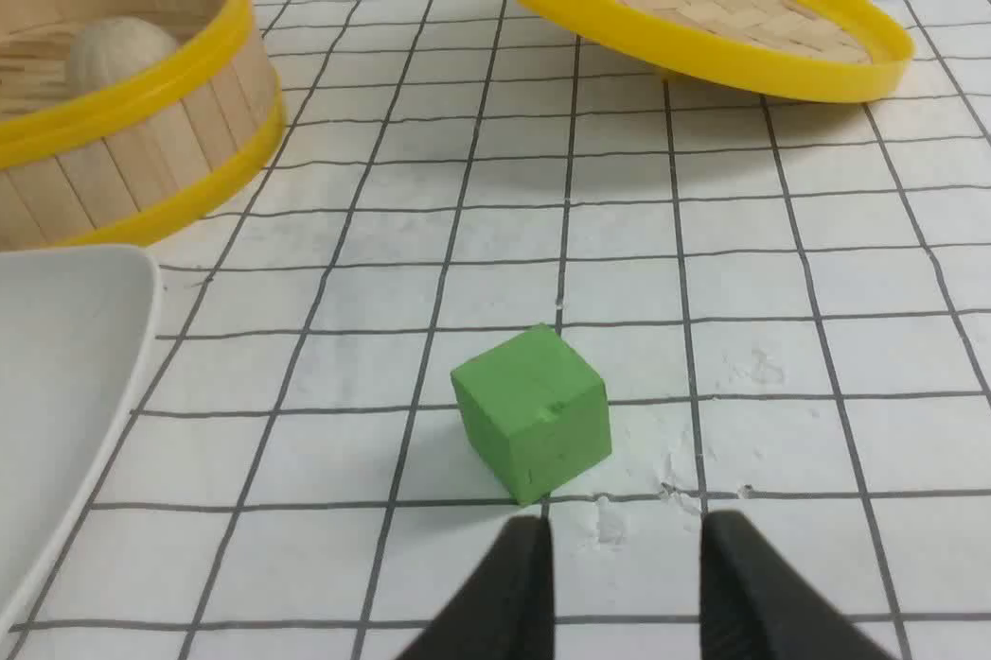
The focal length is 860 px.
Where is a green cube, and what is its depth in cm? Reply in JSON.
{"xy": [532, 410], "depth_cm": 24.7}
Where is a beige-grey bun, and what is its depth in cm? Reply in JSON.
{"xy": [121, 53], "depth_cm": 39.0}
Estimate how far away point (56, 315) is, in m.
0.333
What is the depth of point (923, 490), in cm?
26.1
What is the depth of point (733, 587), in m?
0.093
